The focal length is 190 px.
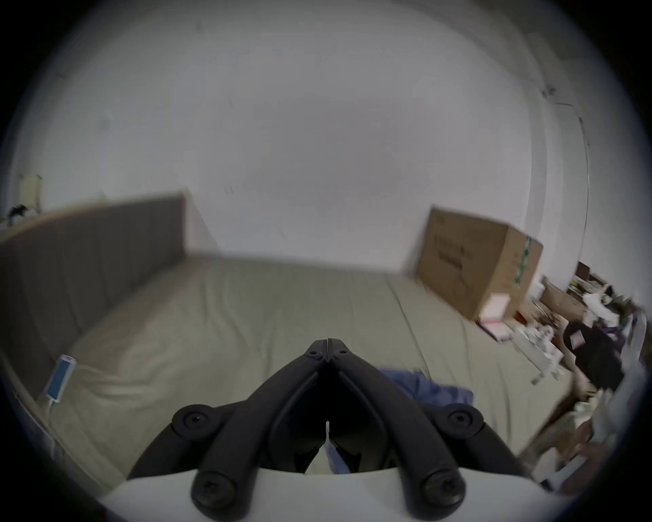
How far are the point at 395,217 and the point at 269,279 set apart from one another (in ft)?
2.721

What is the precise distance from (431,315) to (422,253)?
0.596 meters

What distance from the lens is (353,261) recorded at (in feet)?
3.921

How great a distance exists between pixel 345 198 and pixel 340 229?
179mm

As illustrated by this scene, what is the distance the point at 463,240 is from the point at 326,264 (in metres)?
0.770

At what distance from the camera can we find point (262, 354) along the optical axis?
1.355ft

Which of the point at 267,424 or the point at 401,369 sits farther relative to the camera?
the point at 401,369

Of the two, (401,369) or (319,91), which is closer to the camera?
(401,369)

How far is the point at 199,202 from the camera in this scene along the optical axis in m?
0.922

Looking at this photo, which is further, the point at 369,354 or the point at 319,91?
the point at 319,91

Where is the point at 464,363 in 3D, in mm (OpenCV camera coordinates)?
(453, 331, 469)

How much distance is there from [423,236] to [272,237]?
38.53 inches

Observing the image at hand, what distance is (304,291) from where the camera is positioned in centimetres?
74.1

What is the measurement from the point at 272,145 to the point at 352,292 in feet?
2.795

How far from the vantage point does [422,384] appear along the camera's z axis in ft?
1.269

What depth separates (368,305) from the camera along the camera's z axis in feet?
2.393

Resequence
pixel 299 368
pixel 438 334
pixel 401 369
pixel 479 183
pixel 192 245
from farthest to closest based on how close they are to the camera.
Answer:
pixel 479 183
pixel 192 245
pixel 438 334
pixel 401 369
pixel 299 368

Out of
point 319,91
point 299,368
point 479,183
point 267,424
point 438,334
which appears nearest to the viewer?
point 267,424

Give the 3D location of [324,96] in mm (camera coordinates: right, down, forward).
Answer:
(-8, -922, 817)

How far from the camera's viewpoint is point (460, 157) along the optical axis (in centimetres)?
102.1

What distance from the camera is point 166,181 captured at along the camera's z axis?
0.833m

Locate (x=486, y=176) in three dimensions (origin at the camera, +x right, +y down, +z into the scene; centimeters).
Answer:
(127.1, -67.5, 108.5)

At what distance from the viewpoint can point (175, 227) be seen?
815 millimetres
